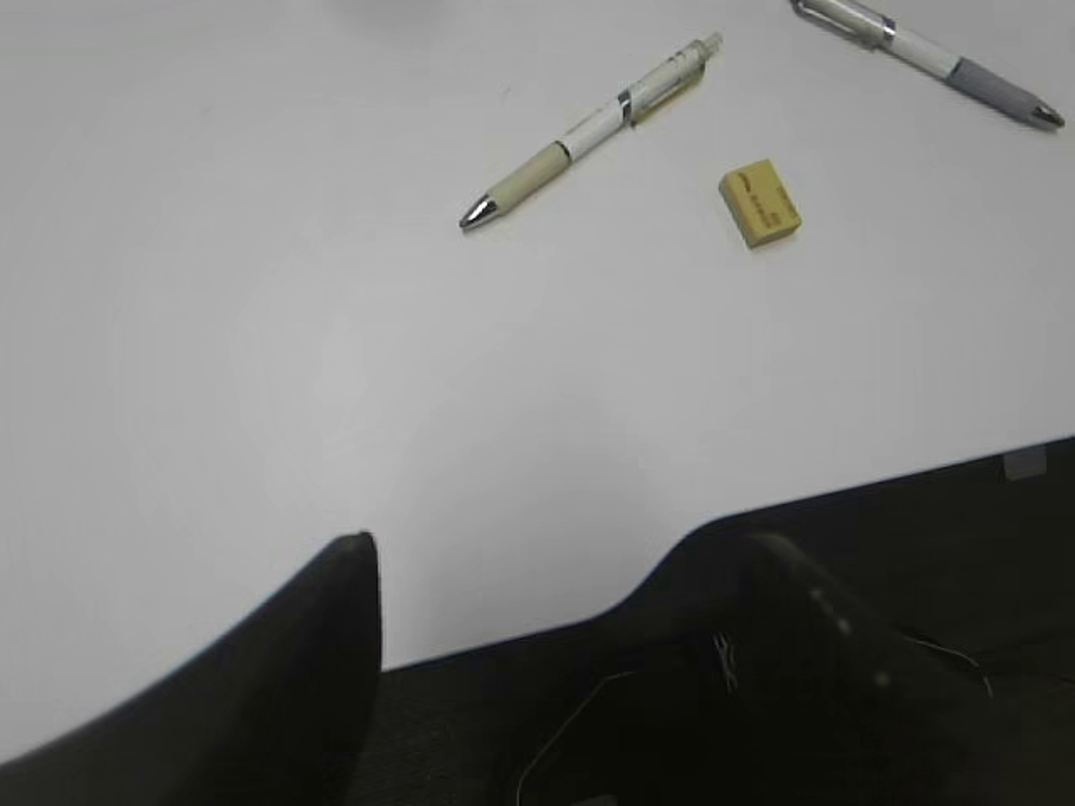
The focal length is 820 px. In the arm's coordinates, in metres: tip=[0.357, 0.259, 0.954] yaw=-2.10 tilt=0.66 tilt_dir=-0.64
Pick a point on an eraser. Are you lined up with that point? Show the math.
Eraser: pixel (760, 204)
Spot straight below the gripper: (500, 612)
Error right in the image ≈ 0.103 m
Error up in the image ≈ 0.163 m
Image right, in the arm's axes = (cos(yaw), sin(yaw)) = (cos(-2.10), sin(-2.10)) = (-0.505, -0.863)
Image up, in the arm's axes = (-sin(yaw), cos(yaw)) = (0.863, -0.505)
Move = error right × image right + error up × image up = 0.103 × (-0.505, -0.863) + 0.163 × (0.863, -0.505) = (0.089, -0.171) m
Target = tip + move = (0.357, 0.259) + (0.089, -0.171) = (0.446, 0.088) m
Distance to move = √(0.089² + (-0.171)²) = 0.193 m
Lined up (within 0.02 m)? 0.193 ≥ 0.02, so no
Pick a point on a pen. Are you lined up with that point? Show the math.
Pen: pixel (590, 130)
Spot straight below the gripper: (500, 612)
Error right in the image ≈ 0.033 m
Error up in the image ≈ 0.195 m
Image right, in the arm's axes = (cos(yaw), sin(yaw)) = (cos(-2.10), sin(-2.10)) = (-0.505, -0.863)
Image up, in the arm's axes = (-sin(yaw), cos(yaw)) = (0.863, -0.505)
Move = error right × image right + error up × image up = 0.033 × (-0.505, -0.863) + 0.195 × (0.863, -0.505) = (0.152, -0.127) m
Target = tip + move = (0.357, 0.259) + (0.152, -0.127) = (0.509, 0.132) m
Distance to move = √(0.152² + (-0.127)²) = 0.198 m
Lined up (within 0.02 m)? 0.198 ≥ 0.02, so no
